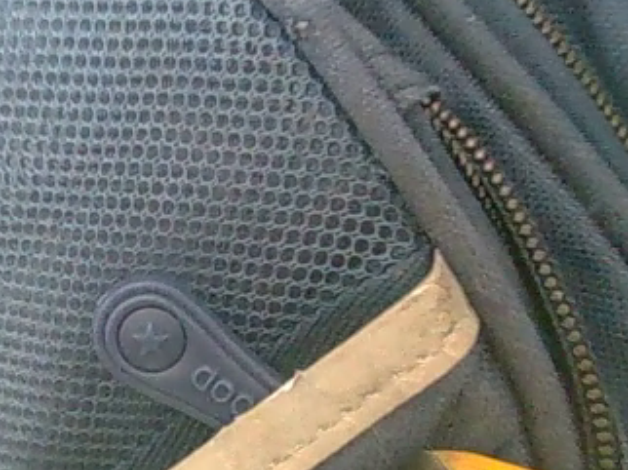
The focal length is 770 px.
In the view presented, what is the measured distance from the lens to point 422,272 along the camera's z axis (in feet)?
0.302

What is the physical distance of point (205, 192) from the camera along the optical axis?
9.1cm

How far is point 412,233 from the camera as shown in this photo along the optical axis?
3.62 inches

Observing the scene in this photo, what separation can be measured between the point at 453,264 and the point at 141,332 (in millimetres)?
37

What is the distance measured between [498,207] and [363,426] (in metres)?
0.030

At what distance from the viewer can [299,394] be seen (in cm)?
9.1

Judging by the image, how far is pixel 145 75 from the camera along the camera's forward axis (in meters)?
0.088

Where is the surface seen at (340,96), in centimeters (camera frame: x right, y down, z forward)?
(0.3, -1.6, 8.9)

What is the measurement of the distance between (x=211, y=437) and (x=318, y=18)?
0.051m

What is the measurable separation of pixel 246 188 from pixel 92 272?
0.072 feet

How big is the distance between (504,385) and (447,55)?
41mm

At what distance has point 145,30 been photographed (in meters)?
0.088

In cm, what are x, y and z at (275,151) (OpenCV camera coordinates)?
(-0.5, -1.0, 9.0)

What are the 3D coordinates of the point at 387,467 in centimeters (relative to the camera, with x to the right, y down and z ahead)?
(0.8, 2.7, 9.4)

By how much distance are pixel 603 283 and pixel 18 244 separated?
0.072 meters

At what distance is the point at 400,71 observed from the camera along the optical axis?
93mm

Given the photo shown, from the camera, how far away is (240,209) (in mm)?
91

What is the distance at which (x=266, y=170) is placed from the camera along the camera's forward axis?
0.090 metres
